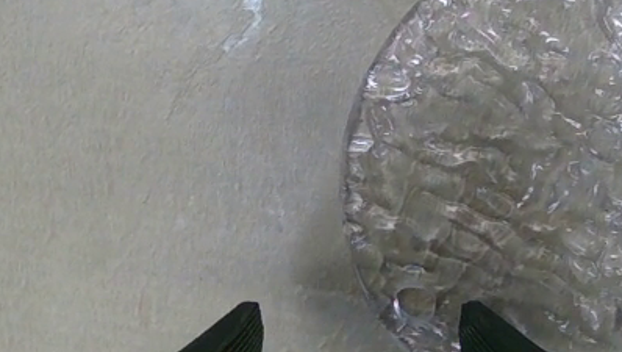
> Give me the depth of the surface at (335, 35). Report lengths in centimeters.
14.3 centimeters
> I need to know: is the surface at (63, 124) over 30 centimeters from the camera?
no
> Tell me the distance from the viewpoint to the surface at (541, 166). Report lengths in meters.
0.138 meters
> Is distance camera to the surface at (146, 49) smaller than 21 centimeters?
yes
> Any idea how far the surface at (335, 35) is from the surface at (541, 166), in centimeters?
5.2 centimeters
